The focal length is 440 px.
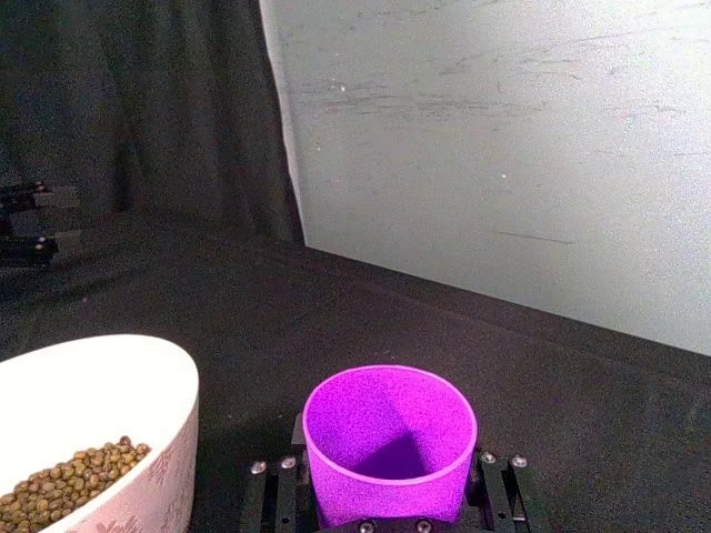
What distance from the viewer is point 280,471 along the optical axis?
0.444 ft

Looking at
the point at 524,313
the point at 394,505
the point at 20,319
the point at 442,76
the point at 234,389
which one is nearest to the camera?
the point at 394,505

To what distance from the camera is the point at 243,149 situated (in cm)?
90.4

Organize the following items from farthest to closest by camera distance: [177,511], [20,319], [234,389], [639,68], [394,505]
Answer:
[639,68]
[20,319]
[234,389]
[177,511]
[394,505]

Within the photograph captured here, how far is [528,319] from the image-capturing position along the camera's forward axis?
35.3 cm

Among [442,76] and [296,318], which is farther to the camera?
[442,76]

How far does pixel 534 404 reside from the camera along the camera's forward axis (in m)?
0.271

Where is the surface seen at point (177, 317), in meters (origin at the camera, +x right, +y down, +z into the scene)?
(-0.171, 0.048, 0.421)

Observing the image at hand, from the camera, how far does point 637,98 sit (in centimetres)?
51.1

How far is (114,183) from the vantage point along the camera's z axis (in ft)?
2.685

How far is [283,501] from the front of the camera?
0.124 m

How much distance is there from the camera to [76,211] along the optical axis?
0.787 meters

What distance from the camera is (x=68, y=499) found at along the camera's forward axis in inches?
8.37

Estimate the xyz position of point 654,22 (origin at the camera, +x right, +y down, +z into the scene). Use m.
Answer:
(0.331, -0.270, 0.478)

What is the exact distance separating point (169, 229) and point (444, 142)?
45.8 centimetres

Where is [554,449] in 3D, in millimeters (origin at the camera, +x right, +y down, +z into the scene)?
(111, 101, 241)

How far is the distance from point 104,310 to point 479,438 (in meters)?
0.386

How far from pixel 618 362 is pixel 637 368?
11mm

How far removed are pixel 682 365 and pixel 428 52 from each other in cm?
55.8

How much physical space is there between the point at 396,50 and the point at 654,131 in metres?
0.394

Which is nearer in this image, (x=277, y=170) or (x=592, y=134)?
(x=592, y=134)

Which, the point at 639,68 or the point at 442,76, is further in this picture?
the point at 442,76

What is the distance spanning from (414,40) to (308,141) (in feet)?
1.045
